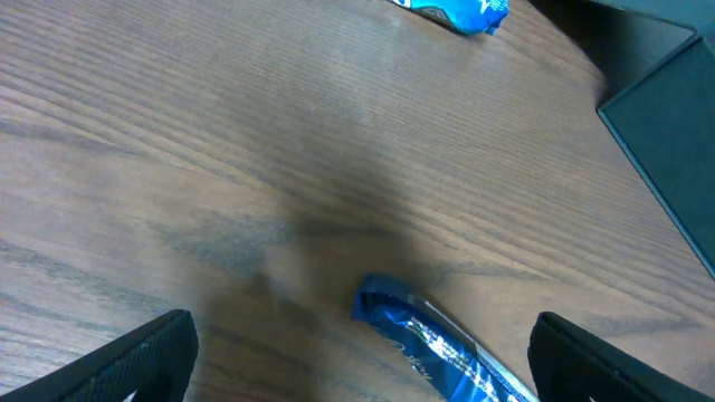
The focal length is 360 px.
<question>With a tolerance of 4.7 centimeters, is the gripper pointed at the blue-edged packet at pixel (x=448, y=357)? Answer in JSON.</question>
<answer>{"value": false}</answer>
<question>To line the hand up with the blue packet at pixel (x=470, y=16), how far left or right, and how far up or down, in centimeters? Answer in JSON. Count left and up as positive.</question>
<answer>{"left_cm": -8.4, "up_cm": 7.8}</answer>
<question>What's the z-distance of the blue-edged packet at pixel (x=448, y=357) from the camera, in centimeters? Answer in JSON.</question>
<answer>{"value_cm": 17.2}</answer>
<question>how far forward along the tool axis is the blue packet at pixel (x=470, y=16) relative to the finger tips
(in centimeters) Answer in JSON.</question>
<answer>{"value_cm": 23.6}</answer>
